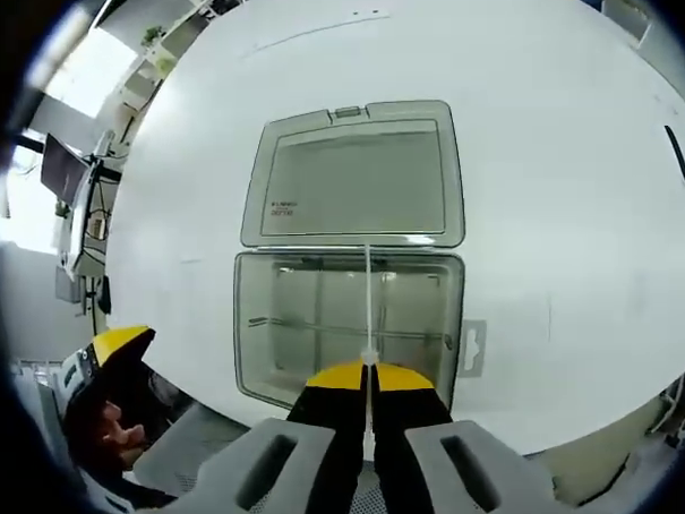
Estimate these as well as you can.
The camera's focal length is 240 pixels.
closer one? the surface at (409,214) / the surface at (194,85)
The surface at (409,214)
closer one? the surface at (370,293) / the surface at (446,162)
The surface at (446,162)
What distance is the surface at (268,165) from the camera at? A rough figure will do.
Approximately 19 centimeters
Measure how far the surface at (409,214) and the surface at (478,169) are from each other. A rough figure will do.
Approximately 8 centimeters
